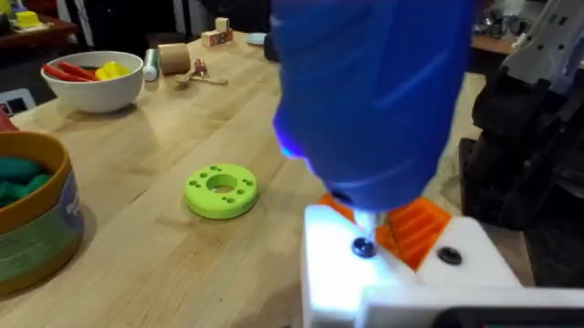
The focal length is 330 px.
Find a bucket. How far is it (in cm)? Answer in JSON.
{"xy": [32, 214], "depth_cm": 26.6}
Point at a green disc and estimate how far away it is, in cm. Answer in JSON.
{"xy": [221, 190], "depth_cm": 42.4}
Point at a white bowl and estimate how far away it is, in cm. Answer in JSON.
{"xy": [96, 83], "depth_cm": 49.9}
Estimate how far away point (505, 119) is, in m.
0.389
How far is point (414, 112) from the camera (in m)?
0.091
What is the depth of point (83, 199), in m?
0.401
